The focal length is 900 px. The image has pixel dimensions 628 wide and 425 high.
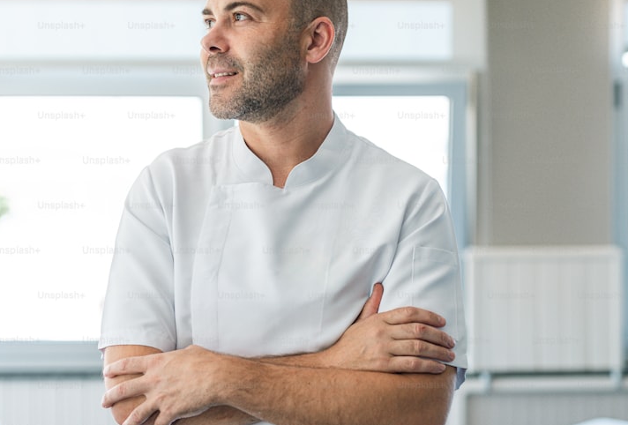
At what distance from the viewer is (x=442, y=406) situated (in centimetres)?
123

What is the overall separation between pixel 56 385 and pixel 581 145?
2.22 metres

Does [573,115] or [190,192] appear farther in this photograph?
[573,115]

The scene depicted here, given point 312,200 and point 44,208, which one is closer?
point 312,200

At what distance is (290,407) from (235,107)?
16.2 inches

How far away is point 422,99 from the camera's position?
3.56 metres

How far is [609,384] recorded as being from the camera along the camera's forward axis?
3.51m

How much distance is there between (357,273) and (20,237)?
248 cm

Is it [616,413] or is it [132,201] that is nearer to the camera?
[132,201]

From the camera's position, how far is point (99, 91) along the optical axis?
3.44 metres

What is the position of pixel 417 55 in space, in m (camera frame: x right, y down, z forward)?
(0.39, -0.60, 3.44)

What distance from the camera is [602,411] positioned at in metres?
3.57

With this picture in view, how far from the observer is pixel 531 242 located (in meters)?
3.55

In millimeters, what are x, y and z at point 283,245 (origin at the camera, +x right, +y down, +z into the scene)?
(-43, 47, 1272)

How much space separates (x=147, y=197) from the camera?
1.29 meters

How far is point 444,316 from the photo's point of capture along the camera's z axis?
126 cm

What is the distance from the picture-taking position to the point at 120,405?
48.3 inches

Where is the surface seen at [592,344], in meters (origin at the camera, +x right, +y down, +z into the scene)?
(1.07, 0.51, 3.52)

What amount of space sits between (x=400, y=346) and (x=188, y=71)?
237 centimetres

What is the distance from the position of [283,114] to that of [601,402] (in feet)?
8.89

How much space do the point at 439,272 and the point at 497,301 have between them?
2.27 meters
